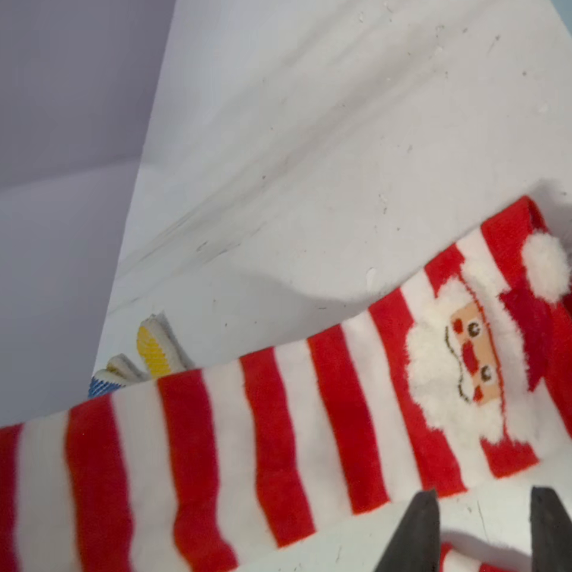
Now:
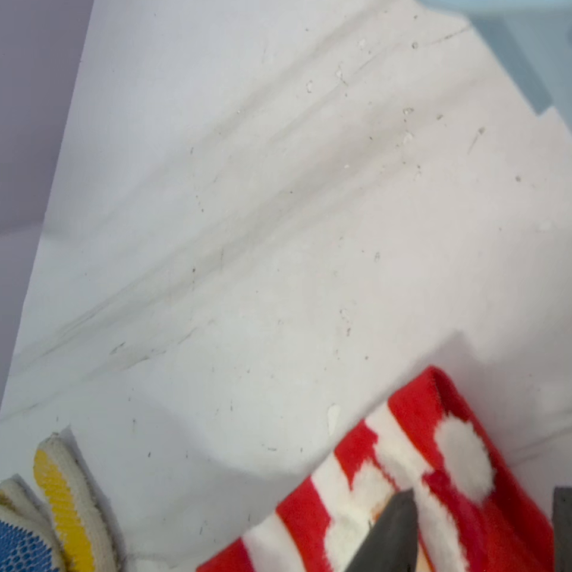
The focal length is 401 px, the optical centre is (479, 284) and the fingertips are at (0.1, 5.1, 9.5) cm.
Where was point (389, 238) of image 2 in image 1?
[420, 133]
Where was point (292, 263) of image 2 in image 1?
[341, 162]
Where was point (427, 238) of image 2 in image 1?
[450, 129]
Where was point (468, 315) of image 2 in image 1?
[480, 186]
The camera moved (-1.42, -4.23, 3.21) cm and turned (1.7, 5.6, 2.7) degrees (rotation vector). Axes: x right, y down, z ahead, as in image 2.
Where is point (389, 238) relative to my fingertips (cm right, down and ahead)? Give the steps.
In image 1: (420, 133)
Lens distortion: small, but non-square pixels can throw off triangulation
Depth ≈ 15.3 cm
Right of the camera ≈ -3.5 cm
Down from the camera ≈ -1.6 cm
From the fingertips = (right, down, depth) - fingertips = (-3.5, -1.6, 15.3) - (0.1, 5.1, 9.5) = (-3.6, -6.7, 5.8) cm
If I closed now, would that point be between the fingertips? no
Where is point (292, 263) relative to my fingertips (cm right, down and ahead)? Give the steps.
In image 1: (341, 162)
Lens distortion: small, but non-square pixels can throw off triangulation
Depth ≈ 17.5 cm
Right of the camera = (x - centre x) · depth / focal length = (292 - 479) · 17.5 / 401 = -8.2 cm
Down from the camera = (y - centre y) · depth / focal length = (263 - 284) · 17.5 / 401 = -0.9 cm
From the fingertips = (right, down, depth) - fingertips = (-8.2, -0.9, 17.5) - (0.1, 5.1, 9.5) = (-8.3, -6.0, 8.0) cm
If I closed now, would that point be between the fingertips? no
